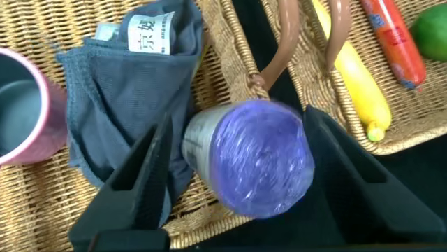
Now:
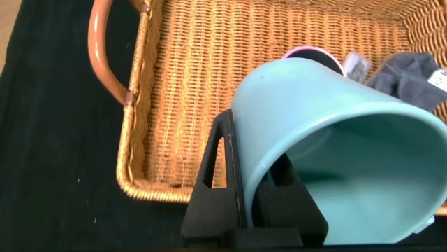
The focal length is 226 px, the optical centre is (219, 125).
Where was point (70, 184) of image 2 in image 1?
out of view
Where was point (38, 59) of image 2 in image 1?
out of view
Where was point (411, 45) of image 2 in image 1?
out of view
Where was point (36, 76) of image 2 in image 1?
out of view
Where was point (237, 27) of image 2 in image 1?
out of view
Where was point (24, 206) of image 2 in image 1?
out of view
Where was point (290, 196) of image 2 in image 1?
on the gripper
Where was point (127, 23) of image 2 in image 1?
out of view
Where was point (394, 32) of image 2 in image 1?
out of view
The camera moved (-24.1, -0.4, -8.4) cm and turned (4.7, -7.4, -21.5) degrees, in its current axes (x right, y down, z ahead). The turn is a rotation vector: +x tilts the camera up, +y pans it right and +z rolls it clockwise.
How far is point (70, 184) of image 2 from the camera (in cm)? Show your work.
Same point in image 1: out of view, so can't triangulate
Depth ≈ 26.4 cm
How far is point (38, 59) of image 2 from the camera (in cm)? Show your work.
Same point in image 1: out of view, so can't triangulate
Depth ≈ 29.1 cm
